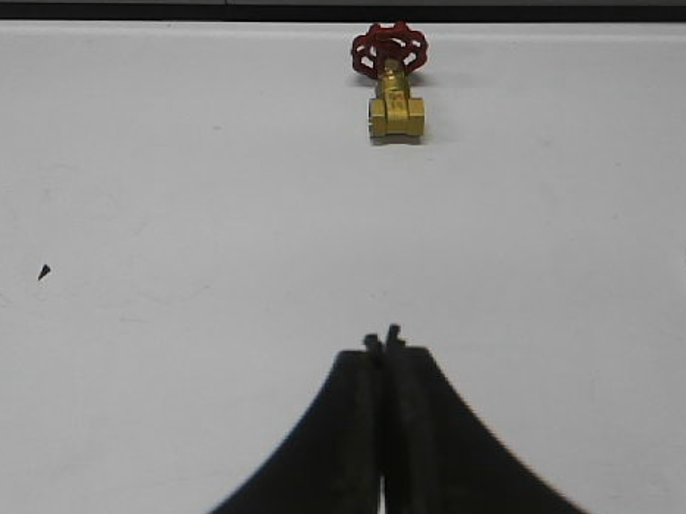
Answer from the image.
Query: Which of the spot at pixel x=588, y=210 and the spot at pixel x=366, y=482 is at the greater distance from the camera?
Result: The spot at pixel x=588, y=210.
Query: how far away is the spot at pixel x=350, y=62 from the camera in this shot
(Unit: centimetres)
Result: 50.9 centimeters.
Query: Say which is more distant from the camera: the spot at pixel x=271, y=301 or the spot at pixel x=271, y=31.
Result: The spot at pixel x=271, y=31.
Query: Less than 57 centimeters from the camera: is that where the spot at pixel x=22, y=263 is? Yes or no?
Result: Yes.
